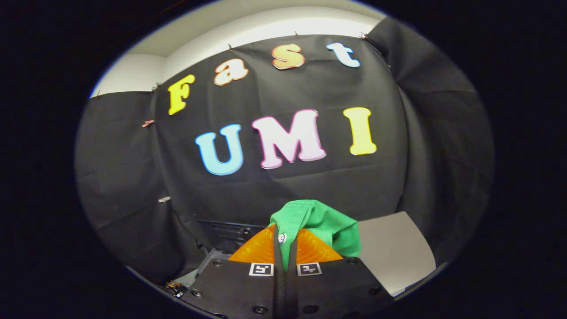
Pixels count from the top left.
How do point (196, 251) and point (267, 251) compare, which is closer to the camera? Point (267, 251)
Give me the range from the camera to point (328, 256). No need to be exact. About 0.08 meters
i need the depth for point (262, 197)
No need to be exact. About 0.84 meters
What's the difference between how far point (293, 81) is and how far point (382, 250) is from the camera? No need to be exact. About 0.50 meters
Not the pixel distance, the real one: how far is point (376, 154) from point (328, 256)? No need to be exact. About 0.84 meters
Camera distance of point (376, 154)? No need to be exact. About 0.73 meters
